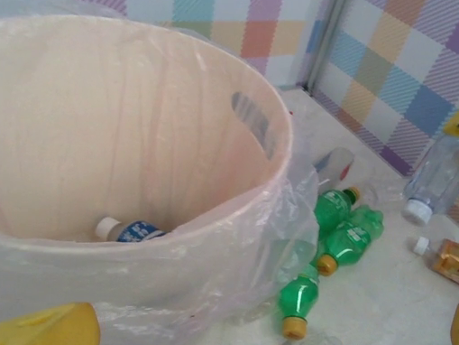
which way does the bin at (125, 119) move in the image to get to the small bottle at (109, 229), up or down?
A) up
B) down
B
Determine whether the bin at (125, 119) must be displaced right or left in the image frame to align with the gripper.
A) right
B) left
A
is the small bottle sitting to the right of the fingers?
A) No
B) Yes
A
